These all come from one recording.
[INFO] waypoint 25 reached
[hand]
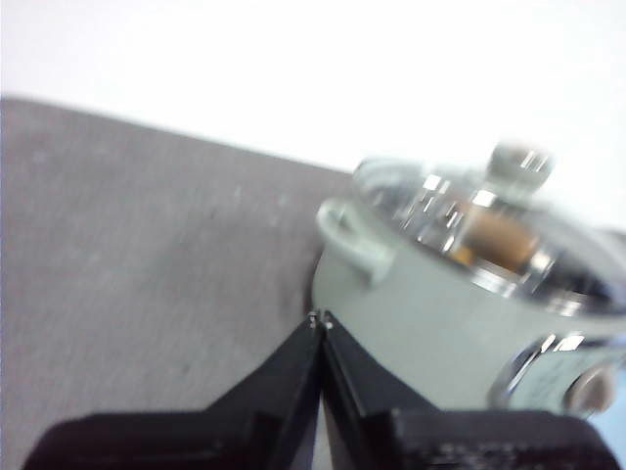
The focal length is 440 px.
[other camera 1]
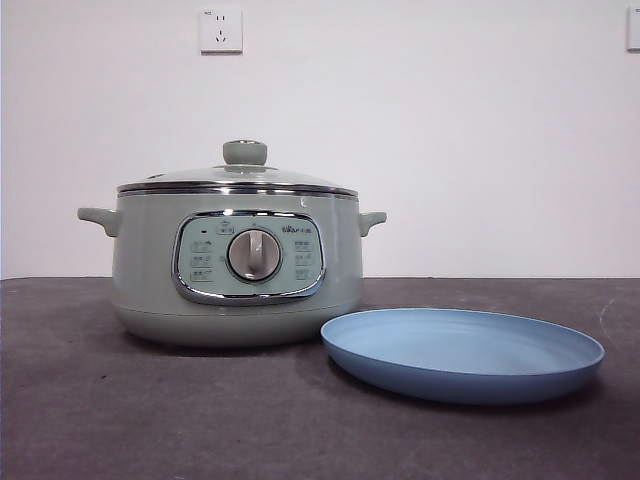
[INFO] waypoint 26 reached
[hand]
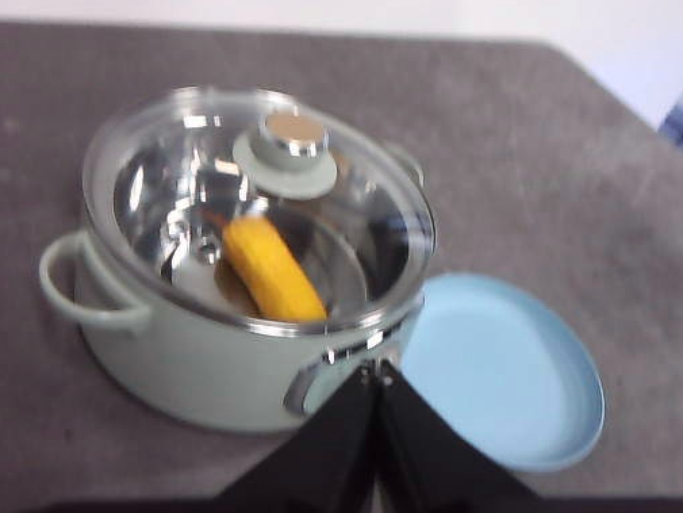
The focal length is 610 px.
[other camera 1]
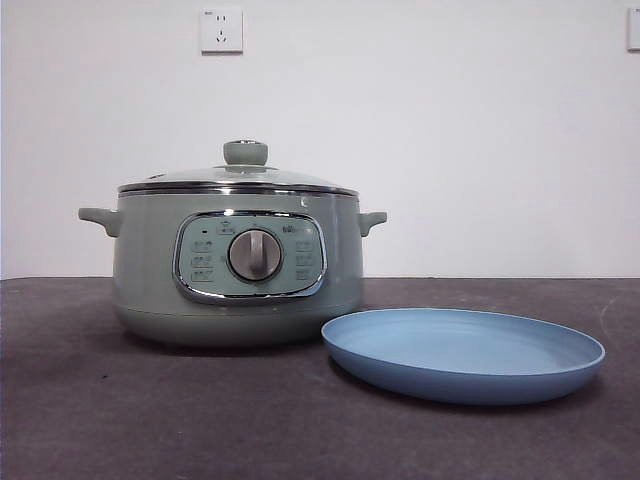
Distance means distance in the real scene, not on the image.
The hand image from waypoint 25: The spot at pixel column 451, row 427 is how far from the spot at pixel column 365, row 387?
About 3.3 cm, straight-line.

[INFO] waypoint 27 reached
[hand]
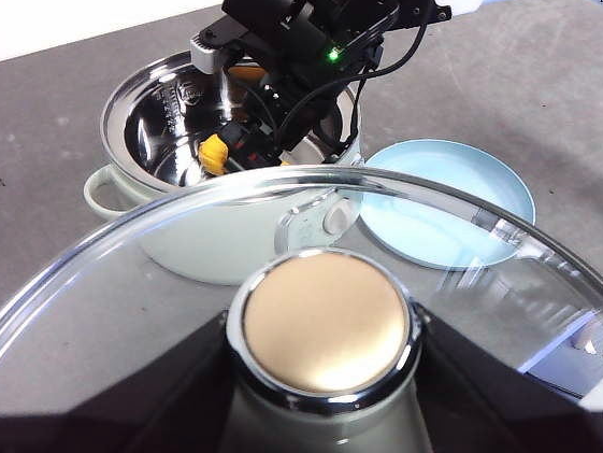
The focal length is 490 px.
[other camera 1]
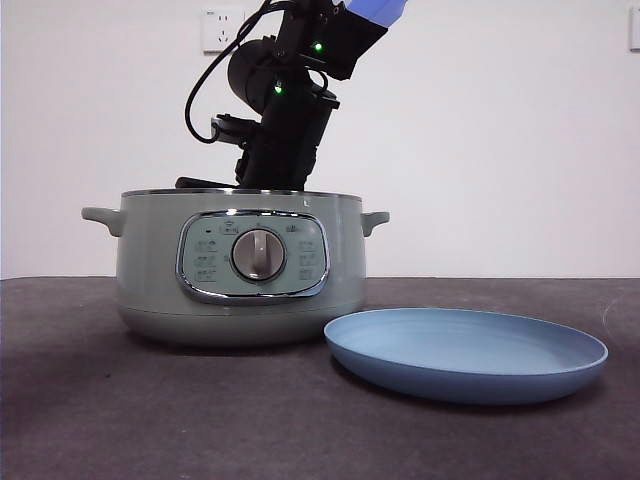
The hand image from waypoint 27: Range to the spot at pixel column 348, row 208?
Around 39.7 cm.

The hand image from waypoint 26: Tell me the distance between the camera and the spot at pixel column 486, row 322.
It's about 58.5 cm away.

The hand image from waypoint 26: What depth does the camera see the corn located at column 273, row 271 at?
Around 44.9 cm.

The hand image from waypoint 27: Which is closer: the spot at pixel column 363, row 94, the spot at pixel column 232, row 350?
The closer one is the spot at pixel column 232, row 350.

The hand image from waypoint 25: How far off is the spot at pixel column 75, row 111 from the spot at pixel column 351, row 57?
approx 46.1 cm

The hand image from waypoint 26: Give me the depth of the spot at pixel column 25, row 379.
Roughly 44.1 cm.

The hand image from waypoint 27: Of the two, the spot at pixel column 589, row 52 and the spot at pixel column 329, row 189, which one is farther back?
The more distant is the spot at pixel column 589, row 52.

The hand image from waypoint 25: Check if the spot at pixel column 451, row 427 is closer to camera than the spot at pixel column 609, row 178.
yes

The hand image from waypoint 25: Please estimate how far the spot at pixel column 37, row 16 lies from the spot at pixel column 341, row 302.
Just about 65.7 cm.

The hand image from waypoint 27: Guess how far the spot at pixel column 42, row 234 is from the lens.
54.5 cm from the camera.

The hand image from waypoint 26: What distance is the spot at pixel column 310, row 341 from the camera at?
36.3 cm from the camera.

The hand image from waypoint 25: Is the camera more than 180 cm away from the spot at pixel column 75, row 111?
no

